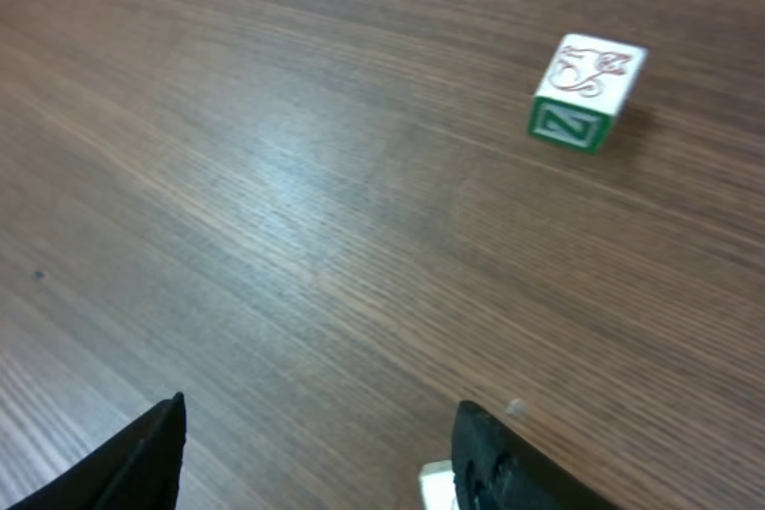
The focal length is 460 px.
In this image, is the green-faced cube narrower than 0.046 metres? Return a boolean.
True

